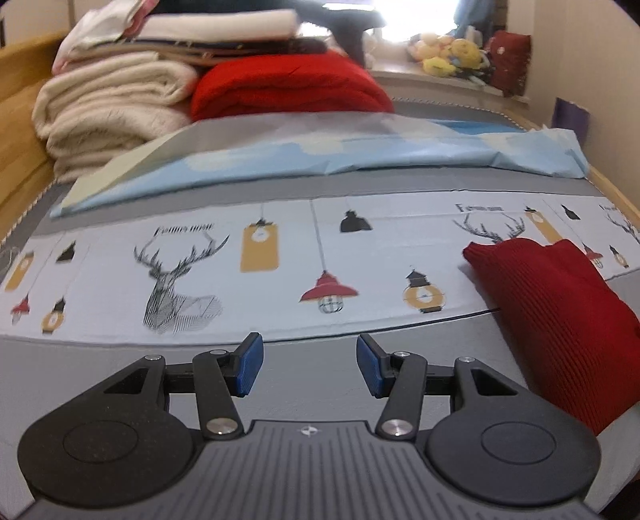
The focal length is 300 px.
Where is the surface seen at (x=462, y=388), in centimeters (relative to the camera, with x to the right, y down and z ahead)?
(4.4, 3.5, 7.5)

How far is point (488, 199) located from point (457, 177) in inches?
4.12

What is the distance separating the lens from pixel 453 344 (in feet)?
1.128

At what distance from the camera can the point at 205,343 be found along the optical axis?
35.8 centimetres

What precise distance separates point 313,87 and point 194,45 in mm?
378

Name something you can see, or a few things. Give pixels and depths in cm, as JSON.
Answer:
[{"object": "printed sheet", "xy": [280, 256], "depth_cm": 46.9}, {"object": "red blanket", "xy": [288, 88], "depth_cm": 66.2}, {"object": "light blue quilt", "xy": [320, 156], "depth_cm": 69.5}]

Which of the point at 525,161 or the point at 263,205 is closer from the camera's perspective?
the point at 263,205

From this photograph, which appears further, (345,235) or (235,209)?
(235,209)

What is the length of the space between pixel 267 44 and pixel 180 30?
0.894ft

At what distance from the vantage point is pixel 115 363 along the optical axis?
0.328 metres

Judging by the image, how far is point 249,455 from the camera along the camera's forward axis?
0.051 m

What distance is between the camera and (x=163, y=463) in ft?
0.146

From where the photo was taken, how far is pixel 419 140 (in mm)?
746

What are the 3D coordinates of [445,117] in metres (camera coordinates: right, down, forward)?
(0.534, -0.608, 1.005)

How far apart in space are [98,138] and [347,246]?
0.802 m

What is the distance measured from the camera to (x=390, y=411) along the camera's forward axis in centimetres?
6.7

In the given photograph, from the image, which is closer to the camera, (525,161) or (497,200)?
(497,200)

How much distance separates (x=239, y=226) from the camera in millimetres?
527
